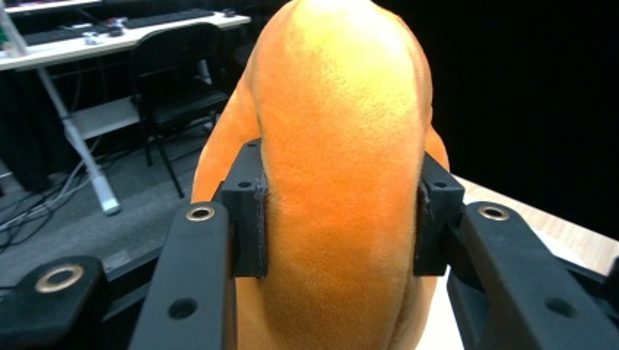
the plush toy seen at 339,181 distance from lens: 0.3 ft.
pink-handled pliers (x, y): Not in the image.
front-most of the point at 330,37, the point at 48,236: The point at 330,37.
